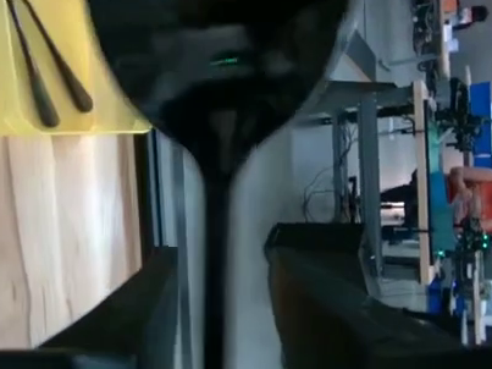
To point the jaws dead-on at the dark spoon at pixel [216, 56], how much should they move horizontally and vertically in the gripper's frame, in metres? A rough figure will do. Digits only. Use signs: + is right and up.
(0.00, 0.05)
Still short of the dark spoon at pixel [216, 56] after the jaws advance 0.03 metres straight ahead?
No
